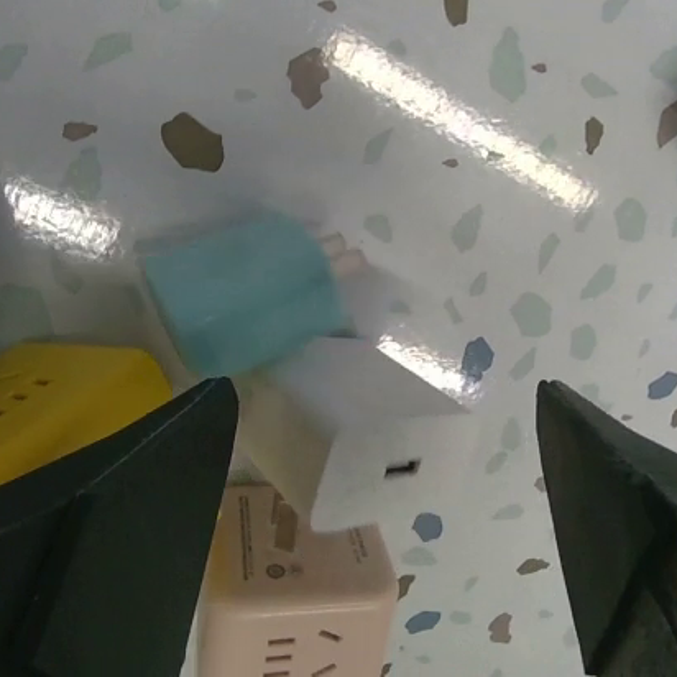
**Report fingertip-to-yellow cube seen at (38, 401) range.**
8.2 centimetres

